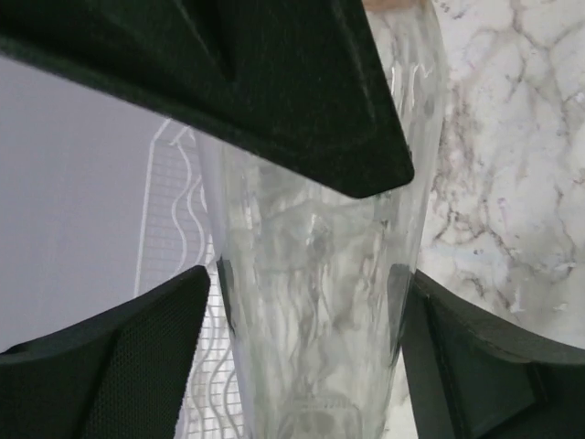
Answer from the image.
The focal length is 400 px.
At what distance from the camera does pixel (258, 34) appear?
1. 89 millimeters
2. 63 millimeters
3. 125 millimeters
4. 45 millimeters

2.

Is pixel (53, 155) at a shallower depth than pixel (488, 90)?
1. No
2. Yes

1.

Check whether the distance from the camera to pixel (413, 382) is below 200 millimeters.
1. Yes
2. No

1.

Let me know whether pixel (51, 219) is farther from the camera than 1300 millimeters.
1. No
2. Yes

1.

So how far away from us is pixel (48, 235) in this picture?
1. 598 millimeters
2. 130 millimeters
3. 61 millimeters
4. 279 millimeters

1.

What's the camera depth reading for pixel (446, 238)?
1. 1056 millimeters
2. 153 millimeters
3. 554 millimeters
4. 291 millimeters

4.

